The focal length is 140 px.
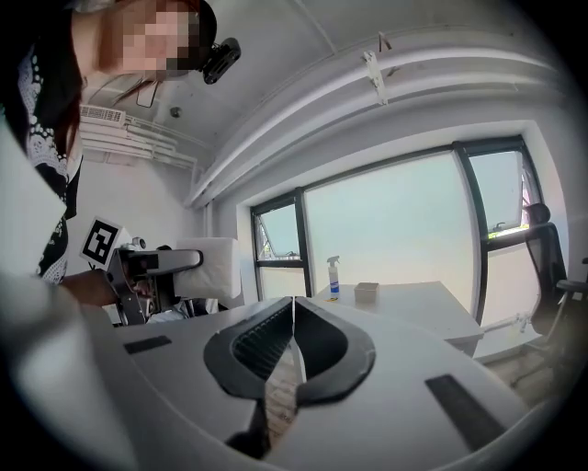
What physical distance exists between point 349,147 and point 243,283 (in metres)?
1.996

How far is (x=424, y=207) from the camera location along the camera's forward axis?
0.921 metres

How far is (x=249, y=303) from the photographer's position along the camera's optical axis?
1809mm

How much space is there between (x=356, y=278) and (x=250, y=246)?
4.844 ft

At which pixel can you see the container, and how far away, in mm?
(367, 292), 644 mm

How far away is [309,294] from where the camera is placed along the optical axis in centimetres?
145.1

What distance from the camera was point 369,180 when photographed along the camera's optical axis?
1.209 metres

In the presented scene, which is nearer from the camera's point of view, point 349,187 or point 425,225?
point 425,225

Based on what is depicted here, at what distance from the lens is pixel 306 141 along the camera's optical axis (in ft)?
3.685

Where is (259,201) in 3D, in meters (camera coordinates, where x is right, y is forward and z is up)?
(-0.518, 1.935, 0.419)

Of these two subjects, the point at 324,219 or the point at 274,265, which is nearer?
the point at 324,219

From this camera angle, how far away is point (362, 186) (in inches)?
49.30

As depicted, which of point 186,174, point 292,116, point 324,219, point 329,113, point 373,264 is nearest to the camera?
point 329,113

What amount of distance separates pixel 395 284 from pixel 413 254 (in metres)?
0.415

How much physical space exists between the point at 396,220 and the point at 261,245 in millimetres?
1781

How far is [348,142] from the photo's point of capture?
98.0cm

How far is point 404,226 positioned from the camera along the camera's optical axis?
1027 mm

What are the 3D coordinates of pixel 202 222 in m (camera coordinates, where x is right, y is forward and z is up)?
(-1.777, 2.369, 0.173)
